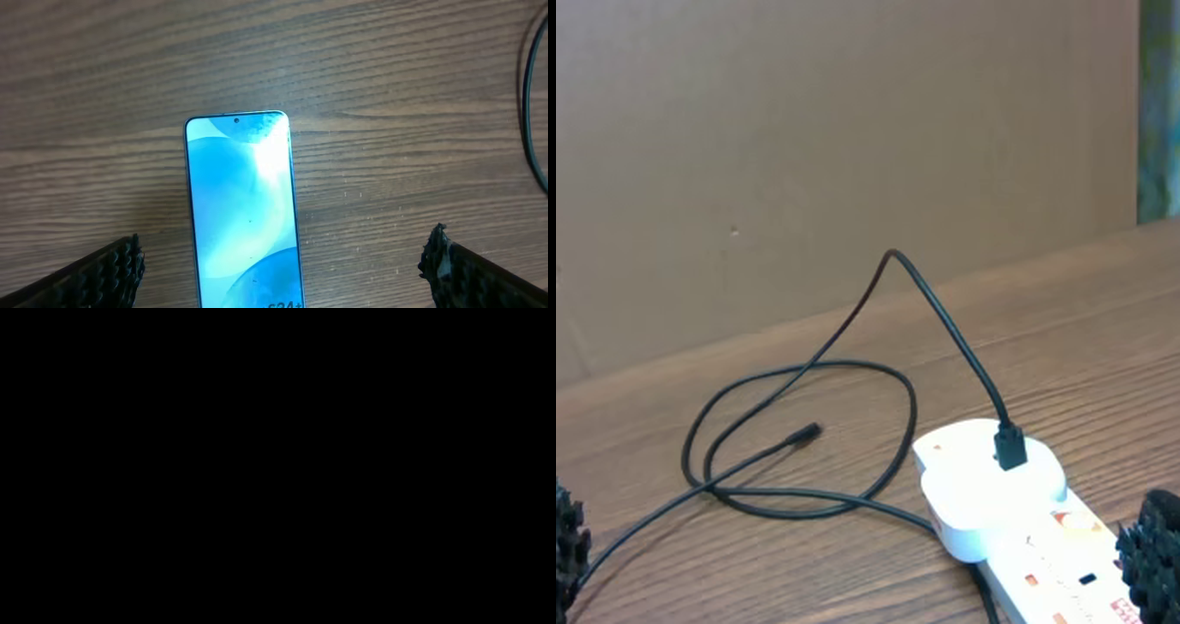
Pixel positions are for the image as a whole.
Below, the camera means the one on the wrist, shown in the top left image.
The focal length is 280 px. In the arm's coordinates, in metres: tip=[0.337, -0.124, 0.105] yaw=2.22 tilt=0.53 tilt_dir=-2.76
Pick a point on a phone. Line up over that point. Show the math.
Phone: pixel (244, 215)
Spot straight below the gripper: (250, 207)
Gap right in the image ≈ -0.005 m
Gap up in the image ≈ -0.005 m
Image right, in the arm's axes = (cos(yaw), sin(yaw)) = (cos(2.22), sin(2.22)) = (-0.605, 0.797)
Image up, in the arm's axes = (-sin(yaw), cos(yaw)) = (-0.797, -0.605)
Move = gap right × image right + gap up × image up = -0.005 × (-0.605, 0.797) + (-0.005) × (-0.797, -0.605) = (0.007, -0.001) m
Goal = tip + move = (0.337, -0.124) + (0.007, -0.001) = (0.344, -0.125) m
Distance to move = √(0.007² + (-0.001)²) = 0.007 m
Lined up before the move (within 0.02 m)? 0.007 < 0.02, so yes
